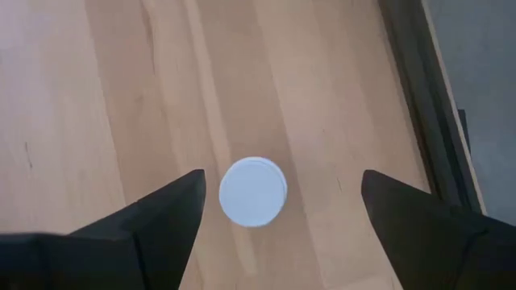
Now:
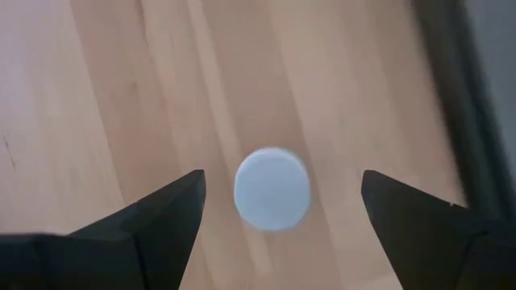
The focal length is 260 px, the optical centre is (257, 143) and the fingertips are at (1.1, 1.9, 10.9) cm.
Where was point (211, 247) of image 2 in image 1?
[203, 247]
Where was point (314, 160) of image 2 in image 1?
[298, 170]
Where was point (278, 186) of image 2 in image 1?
[257, 188]
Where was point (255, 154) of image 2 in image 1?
[241, 161]
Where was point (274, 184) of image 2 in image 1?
[254, 186]
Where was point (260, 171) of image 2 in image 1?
[242, 175]
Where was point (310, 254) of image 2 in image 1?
[293, 256]
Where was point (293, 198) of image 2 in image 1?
[270, 199]
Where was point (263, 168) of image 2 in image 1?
[244, 172]
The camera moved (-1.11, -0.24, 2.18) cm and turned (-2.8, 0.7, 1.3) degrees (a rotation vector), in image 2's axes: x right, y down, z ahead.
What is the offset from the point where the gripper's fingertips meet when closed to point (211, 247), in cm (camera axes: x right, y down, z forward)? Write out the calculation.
In image 1: (203, 247)
Lens distortion: small
With the camera's turn undone = (203, 247) rotated by (2.8, -0.7, -1.3) degrees = (203, 234)
Parallax in y = 234 - 247 = -13 px
Pixels from centre = 234 - 143 = 91 px
Depth = (focal length * move down - pixels from centre * move ahead) / parallax = (260 * (-0.24) - 91 * 2.18) / (-13) = (-62.4 - 198.38) / (-13) = -260.78 / (-13) = 20.1 cm
Right of the camera = (x - centre x) * depth / focal length = (211 - 257) * 20.1 / 260 = -3.6 cm
Down from the camera = (y - centre y) * depth / focal length = (247 - 143) * 20.1 / 260 = 8.0 cm
Offset = (right, down, depth) - fingertips = (-3.6, 8.0, 20.1) - (1.1, 1.9, 10.9) = (-4.7, 6.1, 9.2) cm
Would the fingertips close on that exact spot? no
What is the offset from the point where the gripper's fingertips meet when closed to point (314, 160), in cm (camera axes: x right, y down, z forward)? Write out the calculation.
In image 1: (298, 170)
Lens distortion: small
With the camera's turn undone = (298, 170) rotated by (2.8, -0.7, -1.3) degrees = (295, 156)
Parallax in x = 295 - 314 = -19 px
Pixels from centre = 295 - 257 = 38 px
Depth = (focal length * move right - pixels from centre * move ahead) / parallax = (260 * (-1.11) - 38 * 2.18) / (-19) = (-288.6 - 82.84) / (-19) = -371.44 / (-19) = 19.5 cm
Right of the camera = (x - centre x) * depth / focal length = (314 - 257) * 19.5 / 260 = 4.3 cm
Down from the camera = (y - centre y) * depth / focal length = (160 - 143) * 19.5 / 260 = 1.3 cm
Offset = (right, down, depth) - fingertips = (4.3, 1.3, 19.5) - (1.1, 1.9, 10.9) = (3.2, -0.6, 8.6) cm
Would the fingertips close on that exact spot? no
